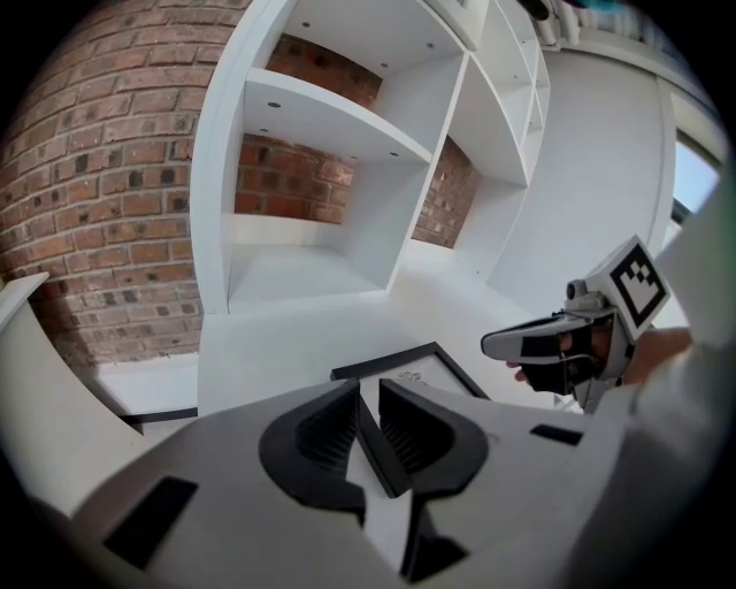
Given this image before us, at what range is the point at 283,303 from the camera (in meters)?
0.22

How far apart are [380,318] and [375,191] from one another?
0.25m

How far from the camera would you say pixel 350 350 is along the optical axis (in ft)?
0.64

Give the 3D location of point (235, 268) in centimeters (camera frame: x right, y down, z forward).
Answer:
(-21.8, -4.2, 24.3)

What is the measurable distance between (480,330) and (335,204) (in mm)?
517

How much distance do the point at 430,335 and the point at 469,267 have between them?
0.74 meters

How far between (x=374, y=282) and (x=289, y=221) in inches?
9.73

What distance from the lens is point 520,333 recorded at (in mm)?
130

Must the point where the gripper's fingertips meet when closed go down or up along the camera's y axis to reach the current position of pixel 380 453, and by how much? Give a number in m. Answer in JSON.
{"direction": "down", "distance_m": 0.060}

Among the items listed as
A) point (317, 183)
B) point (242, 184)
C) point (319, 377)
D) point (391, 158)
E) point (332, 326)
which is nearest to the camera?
point (319, 377)

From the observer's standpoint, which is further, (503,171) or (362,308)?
(503,171)

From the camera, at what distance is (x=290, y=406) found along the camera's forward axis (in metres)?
0.07

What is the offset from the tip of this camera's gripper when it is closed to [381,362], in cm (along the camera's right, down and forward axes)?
(0.6, 2.1, 6.8)

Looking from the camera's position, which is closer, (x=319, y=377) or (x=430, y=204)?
(x=319, y=377)

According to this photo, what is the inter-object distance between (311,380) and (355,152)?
0.37 meters

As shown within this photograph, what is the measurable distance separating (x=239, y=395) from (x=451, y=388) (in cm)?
21.0

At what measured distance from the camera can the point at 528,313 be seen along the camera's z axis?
1.983 ft

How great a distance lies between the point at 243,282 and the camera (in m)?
0.22

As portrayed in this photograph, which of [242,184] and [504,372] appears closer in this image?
[504,372]

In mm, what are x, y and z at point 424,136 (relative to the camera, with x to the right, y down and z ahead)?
(93, -258, 217)

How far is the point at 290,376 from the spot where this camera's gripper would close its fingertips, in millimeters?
90

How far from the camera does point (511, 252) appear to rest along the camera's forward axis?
26.25 inches

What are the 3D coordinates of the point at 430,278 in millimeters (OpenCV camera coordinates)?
(200, -48, 533)

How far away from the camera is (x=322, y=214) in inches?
19.16

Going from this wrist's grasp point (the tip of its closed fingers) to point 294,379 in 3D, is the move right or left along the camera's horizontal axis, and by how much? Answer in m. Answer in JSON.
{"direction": "left", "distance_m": 0.075}

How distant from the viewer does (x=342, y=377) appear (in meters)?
0.15

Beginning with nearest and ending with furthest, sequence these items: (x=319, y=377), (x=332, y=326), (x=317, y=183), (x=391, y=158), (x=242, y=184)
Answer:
(x=319, y=377) → (x=332, y=326) → (x=391, y=158) → (x=242, y=184) → (x=317, y=183)
